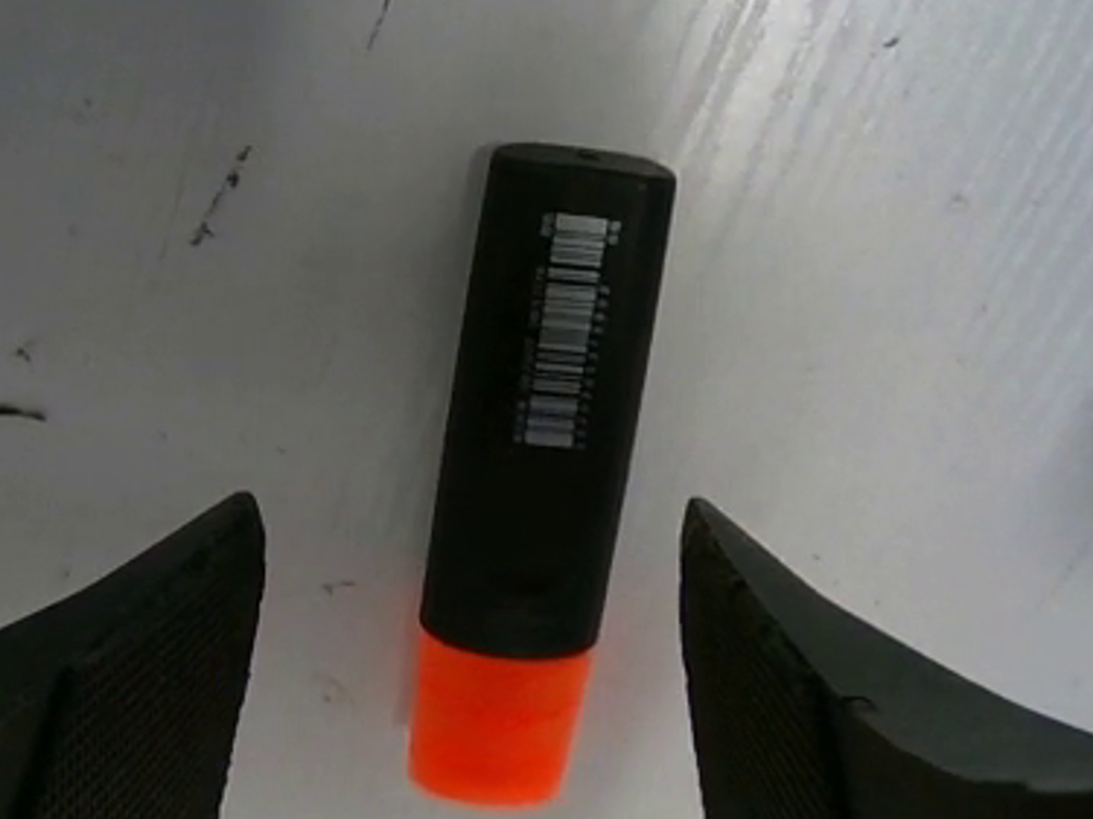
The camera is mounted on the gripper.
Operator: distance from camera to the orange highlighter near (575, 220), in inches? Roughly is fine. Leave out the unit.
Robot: 6
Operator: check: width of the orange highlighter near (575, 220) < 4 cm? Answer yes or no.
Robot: Yes
